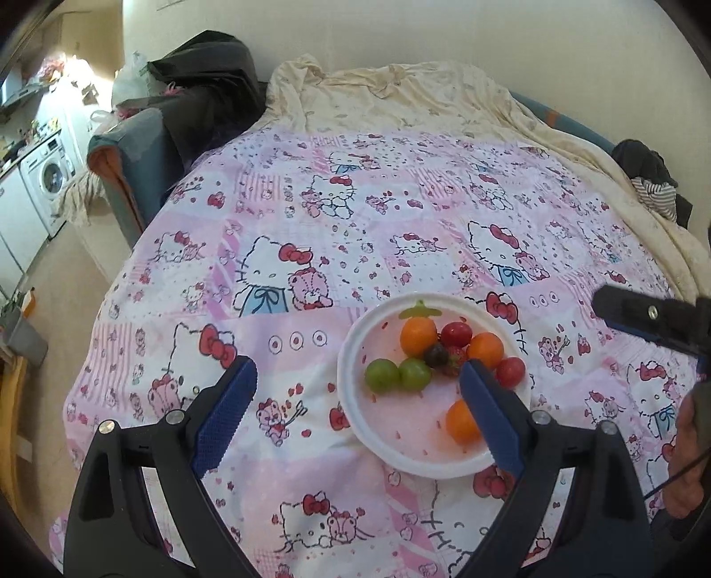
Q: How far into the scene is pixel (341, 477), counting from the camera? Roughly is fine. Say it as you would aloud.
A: One hundred eighty millimetres.
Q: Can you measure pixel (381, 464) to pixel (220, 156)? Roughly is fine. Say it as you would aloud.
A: Five hundred three millimetres.
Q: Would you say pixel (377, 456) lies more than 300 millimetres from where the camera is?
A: No.
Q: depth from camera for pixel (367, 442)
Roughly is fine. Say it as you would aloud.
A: One hundred ninety-two millimetres.
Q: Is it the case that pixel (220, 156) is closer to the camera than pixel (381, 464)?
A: No.
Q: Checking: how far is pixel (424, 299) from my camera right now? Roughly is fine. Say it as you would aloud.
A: Three hundred three millimetres.
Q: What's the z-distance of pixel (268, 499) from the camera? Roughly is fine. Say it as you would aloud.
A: One hundred fifty-six millimetres.
